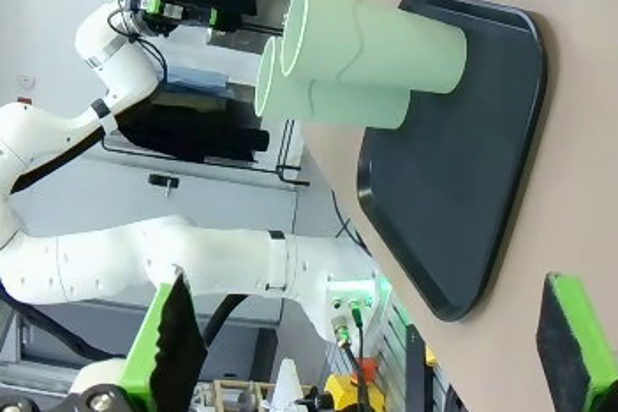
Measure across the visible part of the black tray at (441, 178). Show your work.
Physical span ~ 26.4 cm
Edges: (410, 279), (485, 4)
Apparent span = sqrt((485 - 410)**2 + (279 - 4)**2) = 285 px
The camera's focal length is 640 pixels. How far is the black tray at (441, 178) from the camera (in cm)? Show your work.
Distance = focal length * physical span / apparent span = 640 * 26.4 / 285 = 59.3 cm
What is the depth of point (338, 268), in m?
1.027
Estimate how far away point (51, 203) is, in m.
4.089
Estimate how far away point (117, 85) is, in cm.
108.9
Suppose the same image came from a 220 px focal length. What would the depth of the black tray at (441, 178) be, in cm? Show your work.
Distance = focal length * physical span / apparent span = 220 * 26.4 / 285 = 20.4 cm
